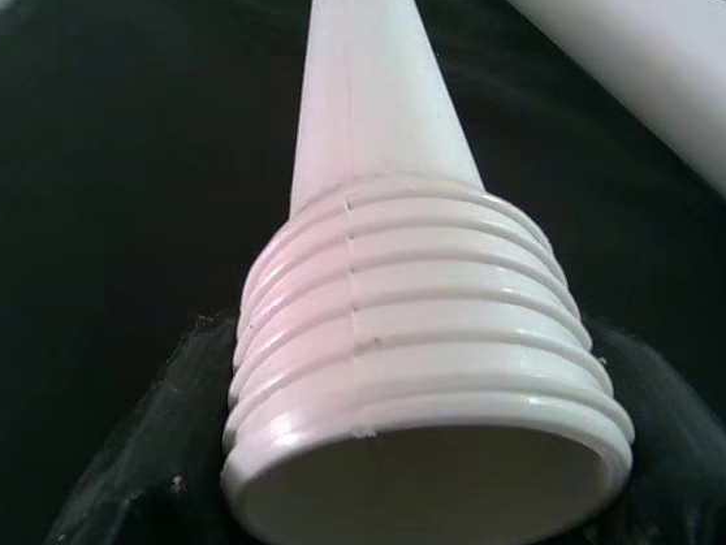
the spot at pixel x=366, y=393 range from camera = 0.05 meters
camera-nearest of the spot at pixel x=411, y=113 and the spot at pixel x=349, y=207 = The spot at pixel x=349, y=207
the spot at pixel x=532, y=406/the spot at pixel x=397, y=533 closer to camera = The spot at pixel x=532, y=406
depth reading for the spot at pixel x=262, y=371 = 0.06 meters
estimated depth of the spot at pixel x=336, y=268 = 0.06 meters
